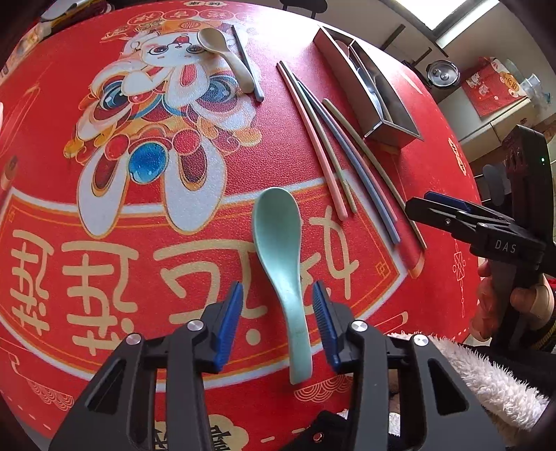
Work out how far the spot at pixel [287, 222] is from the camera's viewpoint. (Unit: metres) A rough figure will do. 0.15 metres
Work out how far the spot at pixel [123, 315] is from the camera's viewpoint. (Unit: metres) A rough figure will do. 0.11 metres
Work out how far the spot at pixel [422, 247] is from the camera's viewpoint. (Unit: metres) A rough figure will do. 0.22 metres
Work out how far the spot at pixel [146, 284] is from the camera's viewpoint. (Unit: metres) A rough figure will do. 0.12 metres
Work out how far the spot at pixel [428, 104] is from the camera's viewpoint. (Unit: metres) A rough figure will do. 0.42 metres
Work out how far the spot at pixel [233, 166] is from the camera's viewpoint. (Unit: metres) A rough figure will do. 0.17 metres
